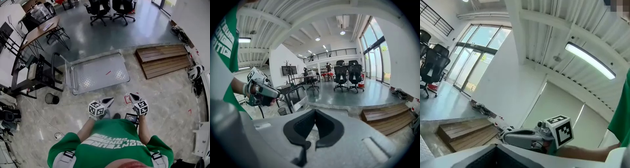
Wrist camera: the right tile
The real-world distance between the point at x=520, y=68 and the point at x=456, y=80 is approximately 3.52 m.
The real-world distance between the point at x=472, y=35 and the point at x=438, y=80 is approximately 4.66 m.
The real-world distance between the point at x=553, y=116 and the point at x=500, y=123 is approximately 1.92 m.
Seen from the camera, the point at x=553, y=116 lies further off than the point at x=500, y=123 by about 0.40 m.
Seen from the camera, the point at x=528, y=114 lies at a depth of 2.91 m.
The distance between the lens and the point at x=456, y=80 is 3.65 m.
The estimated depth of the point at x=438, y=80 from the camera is 1.23 m.
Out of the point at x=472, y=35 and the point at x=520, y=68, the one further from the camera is the point at x=472, y=35.
